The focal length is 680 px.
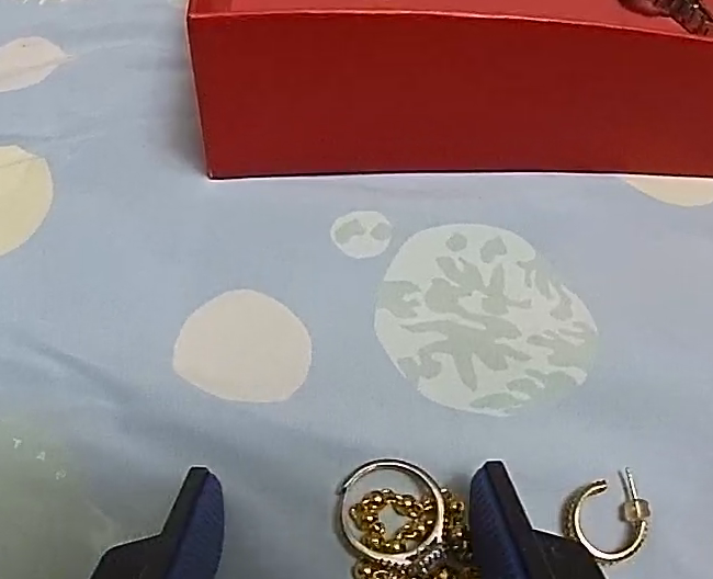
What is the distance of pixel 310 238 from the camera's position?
0.163 meters

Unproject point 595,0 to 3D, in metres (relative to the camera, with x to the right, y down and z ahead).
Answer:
(0.098, -0.120, 0.251)

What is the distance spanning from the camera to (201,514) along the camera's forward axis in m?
0.104

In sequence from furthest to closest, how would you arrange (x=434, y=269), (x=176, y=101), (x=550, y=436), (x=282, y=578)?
(x=176, y=101), (x=434, y=269), (x=550, y=436), (x=282, y=578)

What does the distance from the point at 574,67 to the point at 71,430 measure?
140 mm

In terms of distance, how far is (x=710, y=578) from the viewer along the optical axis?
0.118 meters

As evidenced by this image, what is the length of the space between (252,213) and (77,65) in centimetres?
9.2

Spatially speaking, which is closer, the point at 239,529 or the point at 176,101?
the point at 239,529

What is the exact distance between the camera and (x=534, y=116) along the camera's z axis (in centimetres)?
16.4

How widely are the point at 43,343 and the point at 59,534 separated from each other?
0.147 feet

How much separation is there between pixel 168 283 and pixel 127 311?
0.038 feet

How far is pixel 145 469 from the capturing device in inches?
4.93

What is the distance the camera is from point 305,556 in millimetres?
118

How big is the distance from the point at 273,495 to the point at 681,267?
0.120 metres

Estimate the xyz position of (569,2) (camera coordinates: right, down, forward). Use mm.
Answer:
(85, -116, 247)

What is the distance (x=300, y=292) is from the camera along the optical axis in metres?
0.153

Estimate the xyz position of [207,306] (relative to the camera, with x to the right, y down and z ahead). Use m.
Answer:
(-0.033, 0.004, 0.149)

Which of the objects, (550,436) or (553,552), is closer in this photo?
(553,552)

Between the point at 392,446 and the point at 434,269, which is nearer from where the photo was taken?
the point at 392,446

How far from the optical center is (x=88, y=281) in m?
0.151

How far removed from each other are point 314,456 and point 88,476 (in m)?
0.045

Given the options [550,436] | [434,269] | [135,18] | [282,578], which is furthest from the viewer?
[135,18]

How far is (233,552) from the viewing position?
0.117m
